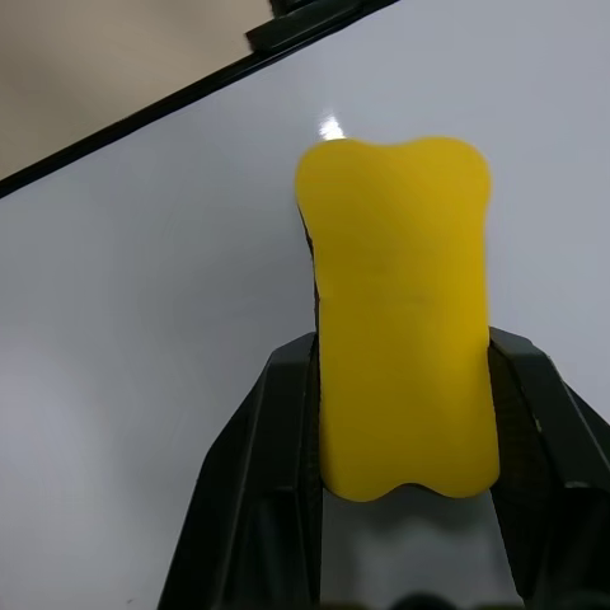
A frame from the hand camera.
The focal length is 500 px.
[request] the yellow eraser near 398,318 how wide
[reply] roughly 3.1 cm
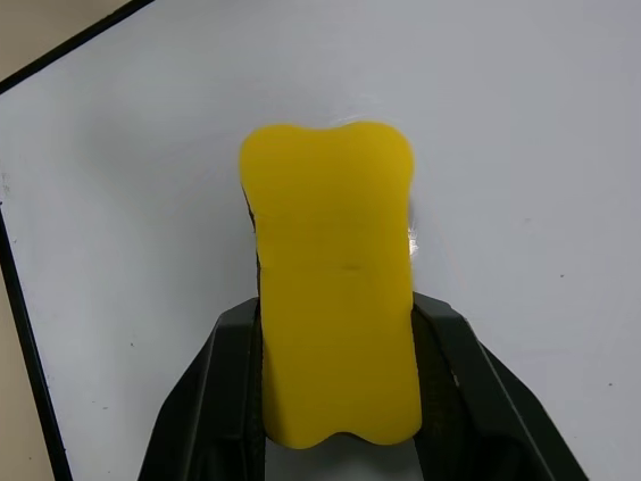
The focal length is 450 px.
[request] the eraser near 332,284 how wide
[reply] roughly 2.9 cm
